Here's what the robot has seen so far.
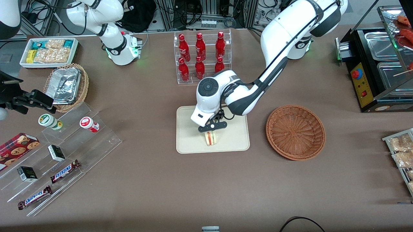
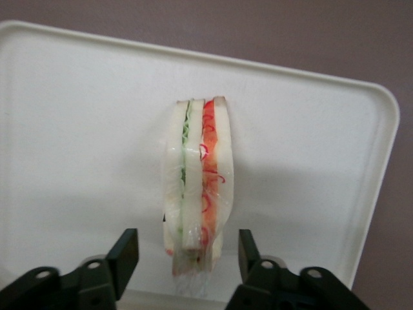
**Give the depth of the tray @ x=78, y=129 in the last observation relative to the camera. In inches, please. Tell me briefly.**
Approximately 9.3 inches.

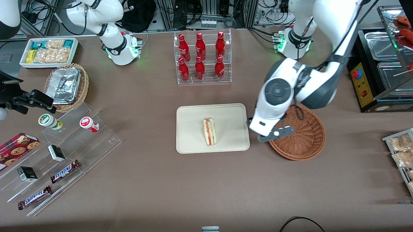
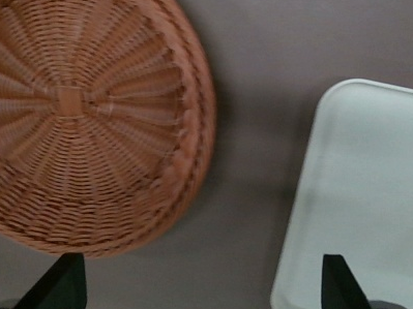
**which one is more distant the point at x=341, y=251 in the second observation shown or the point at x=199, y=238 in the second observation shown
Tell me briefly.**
The point at x=341, y=251 in the second observation shown is the more distant one.

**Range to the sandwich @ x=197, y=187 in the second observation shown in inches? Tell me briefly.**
Roughly 7.1 inches from the viewpoint.

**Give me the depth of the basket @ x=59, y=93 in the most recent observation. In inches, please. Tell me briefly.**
The depth is 15.7 inches.

